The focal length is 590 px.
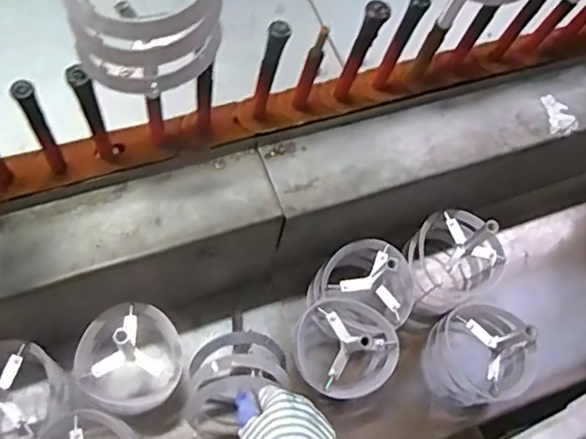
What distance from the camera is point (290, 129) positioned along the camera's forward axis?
66.4 centimetres

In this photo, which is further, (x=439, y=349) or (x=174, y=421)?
(x=439, y=349)

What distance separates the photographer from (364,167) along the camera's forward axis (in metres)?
0.68

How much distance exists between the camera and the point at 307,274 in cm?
78.9

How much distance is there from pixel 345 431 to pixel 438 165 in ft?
1.15

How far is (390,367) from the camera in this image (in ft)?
2.29

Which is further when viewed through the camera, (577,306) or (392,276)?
(577,306)

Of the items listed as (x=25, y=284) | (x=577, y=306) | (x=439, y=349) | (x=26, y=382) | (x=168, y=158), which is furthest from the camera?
(x=577, y=306)

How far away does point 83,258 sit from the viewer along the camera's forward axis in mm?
588

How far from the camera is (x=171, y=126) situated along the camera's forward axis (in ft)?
2.08

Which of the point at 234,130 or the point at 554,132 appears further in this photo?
the point at 554,132

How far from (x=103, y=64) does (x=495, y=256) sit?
561 mm

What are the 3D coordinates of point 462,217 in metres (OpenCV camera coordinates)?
(0.224, -0.003, 0.791)

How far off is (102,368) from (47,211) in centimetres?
17.8

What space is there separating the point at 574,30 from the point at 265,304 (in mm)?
533

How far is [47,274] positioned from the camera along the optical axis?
22.79 inches

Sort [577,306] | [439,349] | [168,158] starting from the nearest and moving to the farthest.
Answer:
[168,158]
[439,349]
[577,306]

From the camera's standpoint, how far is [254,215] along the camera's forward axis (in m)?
0.64

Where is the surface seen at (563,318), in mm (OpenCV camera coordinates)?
(395, 145, 879)

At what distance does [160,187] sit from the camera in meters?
0.63

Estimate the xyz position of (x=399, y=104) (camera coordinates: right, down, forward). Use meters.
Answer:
(0.128, -0.138, 0.712)

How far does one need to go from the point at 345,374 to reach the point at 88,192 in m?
0.41

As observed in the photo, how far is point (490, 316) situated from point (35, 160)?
58.0 cm
